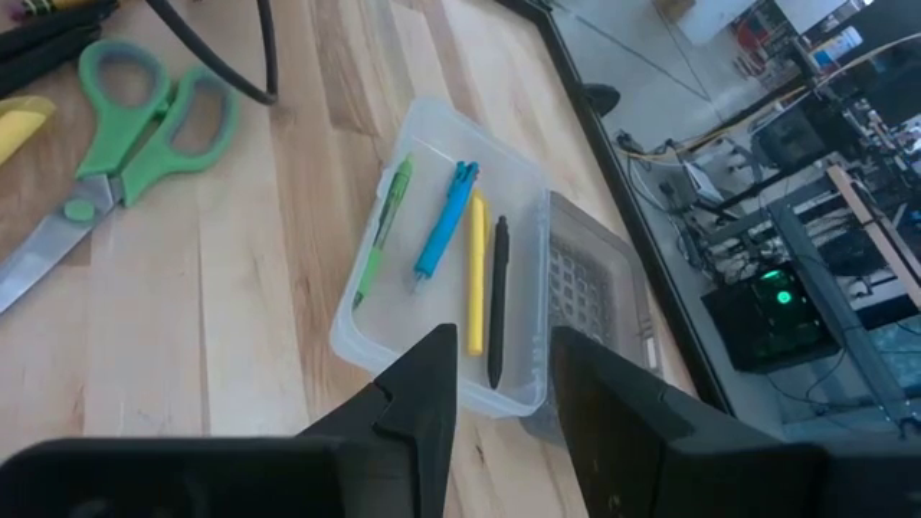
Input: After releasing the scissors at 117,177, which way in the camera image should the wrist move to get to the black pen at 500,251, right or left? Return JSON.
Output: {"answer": "right"}
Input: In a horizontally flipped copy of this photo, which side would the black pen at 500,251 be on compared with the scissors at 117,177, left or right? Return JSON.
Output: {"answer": "left"}
